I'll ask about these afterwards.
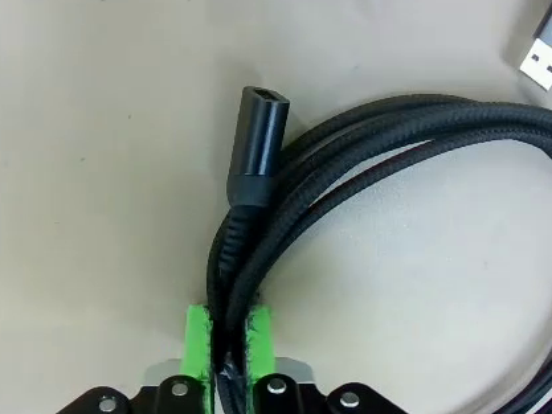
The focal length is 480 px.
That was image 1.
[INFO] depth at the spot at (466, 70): 0.140 m
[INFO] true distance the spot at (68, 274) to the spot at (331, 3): 0.121 m
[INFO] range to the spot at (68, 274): 0.151 m
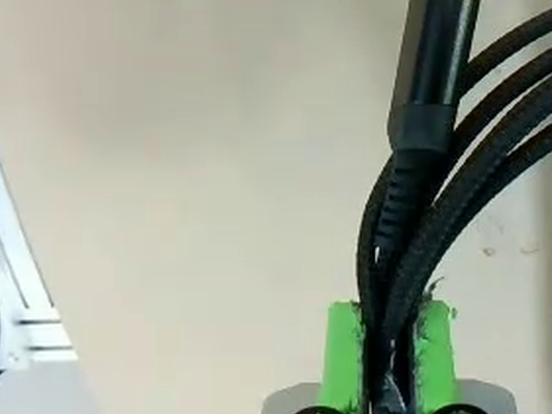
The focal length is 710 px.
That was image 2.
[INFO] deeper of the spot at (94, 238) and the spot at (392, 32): The spot at (94, 238)
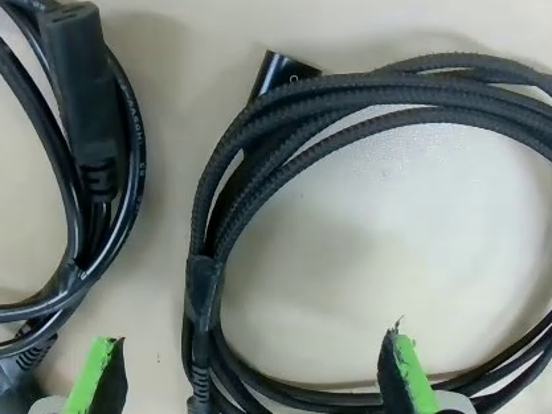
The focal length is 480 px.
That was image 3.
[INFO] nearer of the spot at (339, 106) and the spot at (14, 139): The spot at (339, 106)
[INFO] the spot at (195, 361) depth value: 0.165 m
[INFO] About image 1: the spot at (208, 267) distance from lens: 0.148 m
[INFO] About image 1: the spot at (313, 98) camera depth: 0.139 m
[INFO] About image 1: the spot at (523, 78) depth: 0.142 m
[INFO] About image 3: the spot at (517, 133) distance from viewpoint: 0.128 m
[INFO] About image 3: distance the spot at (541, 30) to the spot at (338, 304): 0.124 m
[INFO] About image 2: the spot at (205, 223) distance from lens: 0.380 m
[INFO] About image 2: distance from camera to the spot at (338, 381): 0.120 m
